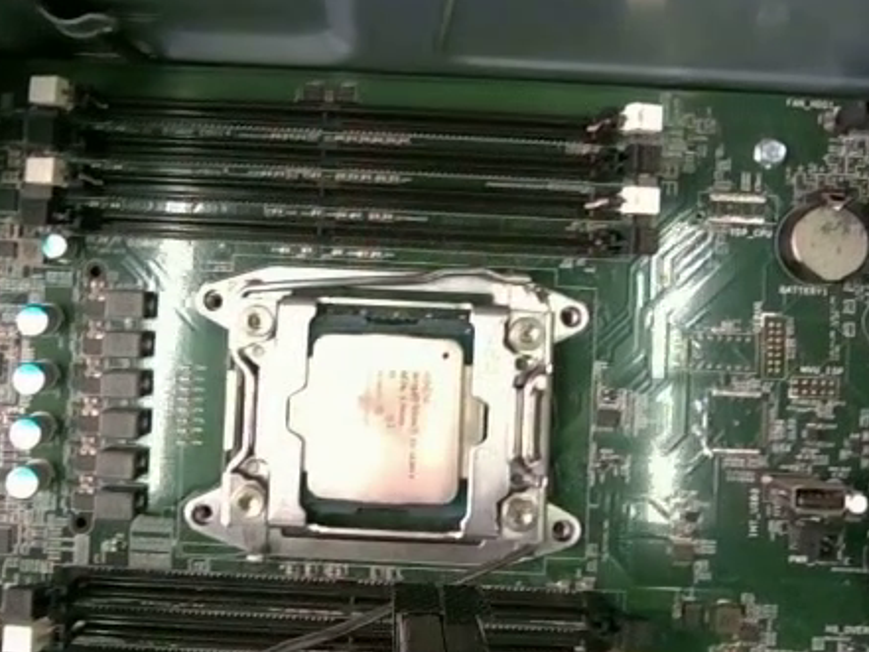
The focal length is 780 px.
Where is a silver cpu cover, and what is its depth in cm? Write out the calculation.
Position in the image: (404, 414)
Edges: (227, 408), (548, 420)
Size in pixels = √((548 - 227)² + (420 - 408)²) = 321 px
True size ≈ 8.2 cm
Distance = focal length × true size / size in pixels = 780 × 8.2 / 321 = 19.9 cm
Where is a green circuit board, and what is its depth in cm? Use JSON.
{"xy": [724, 375], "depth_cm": 20.6}
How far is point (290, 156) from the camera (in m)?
0.20
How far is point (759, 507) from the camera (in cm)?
20.4
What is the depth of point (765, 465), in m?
0.20
